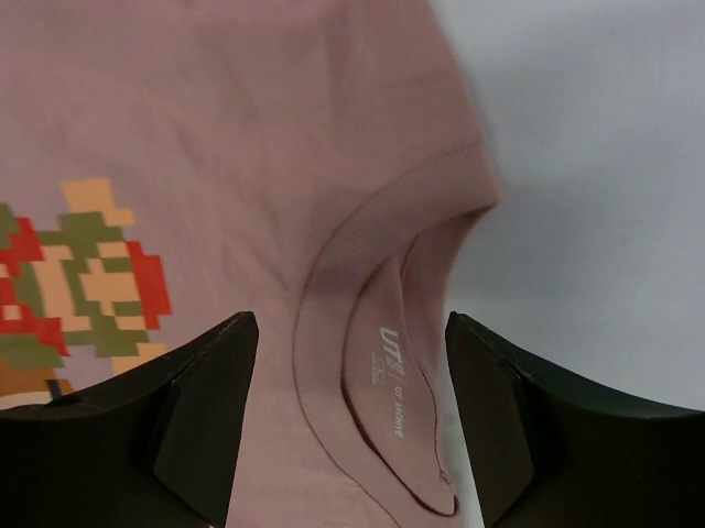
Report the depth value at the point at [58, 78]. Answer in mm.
about 166 mm

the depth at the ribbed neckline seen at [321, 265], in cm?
about 18.0 cm

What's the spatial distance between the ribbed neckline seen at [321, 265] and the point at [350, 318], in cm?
about 2.7 cm

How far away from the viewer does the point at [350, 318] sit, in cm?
about 18.7 cm

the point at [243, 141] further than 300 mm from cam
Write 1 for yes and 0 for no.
0

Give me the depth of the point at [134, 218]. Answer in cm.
about 17.9 cm

